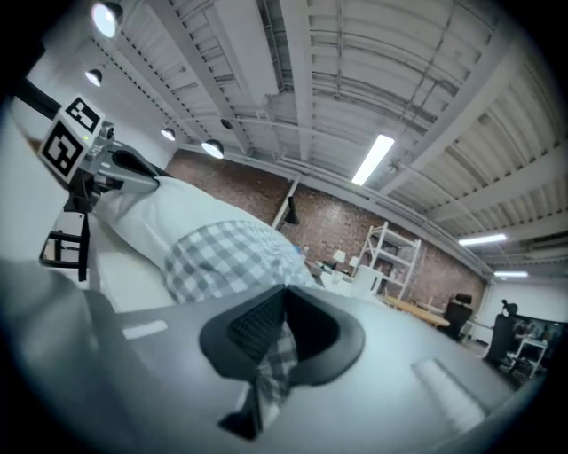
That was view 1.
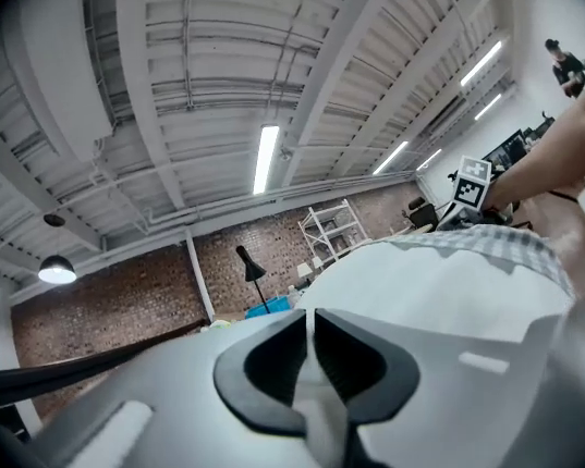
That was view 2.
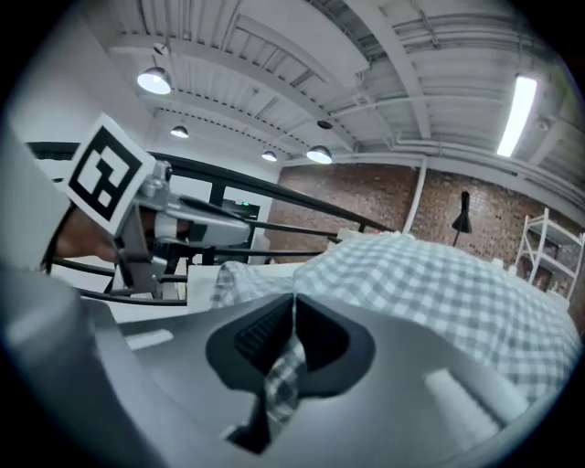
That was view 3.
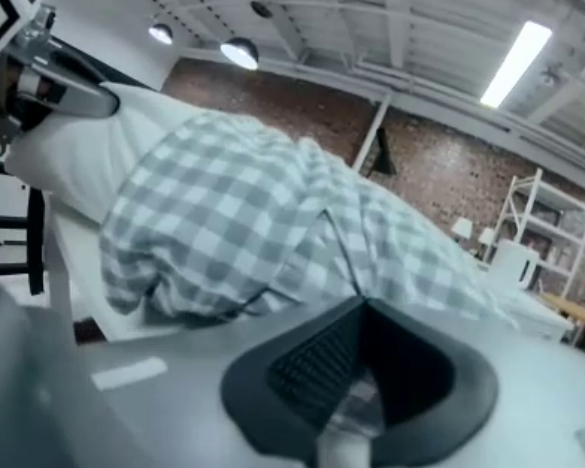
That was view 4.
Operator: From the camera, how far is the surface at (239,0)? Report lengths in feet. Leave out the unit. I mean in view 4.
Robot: 7.1
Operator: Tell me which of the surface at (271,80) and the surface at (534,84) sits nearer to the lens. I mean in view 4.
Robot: surface at (534,84)
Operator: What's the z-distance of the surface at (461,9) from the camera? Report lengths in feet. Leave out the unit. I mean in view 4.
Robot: 3.3
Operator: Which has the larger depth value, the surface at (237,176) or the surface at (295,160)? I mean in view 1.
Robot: surface at (237,176)
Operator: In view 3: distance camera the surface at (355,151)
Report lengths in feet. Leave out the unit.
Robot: 10.5
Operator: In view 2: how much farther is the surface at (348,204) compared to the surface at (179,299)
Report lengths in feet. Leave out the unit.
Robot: 3.0
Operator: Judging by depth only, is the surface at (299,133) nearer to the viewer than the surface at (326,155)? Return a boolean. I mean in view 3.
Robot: false
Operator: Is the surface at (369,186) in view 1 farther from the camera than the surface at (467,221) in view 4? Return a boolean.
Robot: true
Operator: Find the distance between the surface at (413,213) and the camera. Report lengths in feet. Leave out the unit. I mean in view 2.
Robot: 8.9
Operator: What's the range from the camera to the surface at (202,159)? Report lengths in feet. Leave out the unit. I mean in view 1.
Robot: 13.4
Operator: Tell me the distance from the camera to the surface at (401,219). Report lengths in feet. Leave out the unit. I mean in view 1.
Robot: 8.9
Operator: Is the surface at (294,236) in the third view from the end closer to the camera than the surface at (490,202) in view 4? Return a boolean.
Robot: false
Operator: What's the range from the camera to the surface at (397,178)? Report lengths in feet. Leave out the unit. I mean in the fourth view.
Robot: 8.9
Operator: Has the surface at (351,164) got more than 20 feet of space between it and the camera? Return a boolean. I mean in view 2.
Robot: false
